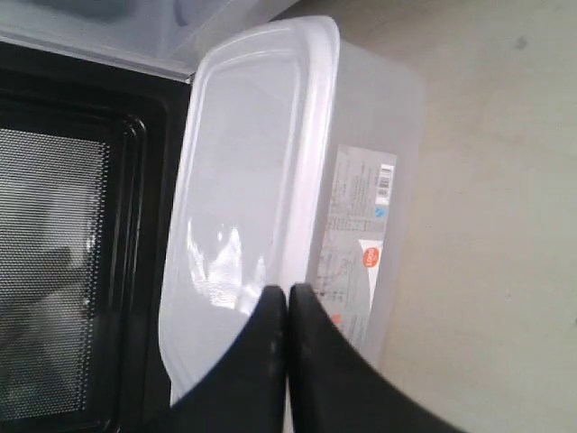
The distance from the fingertips to the container seen at 299,157 is 6.1 centimeters.
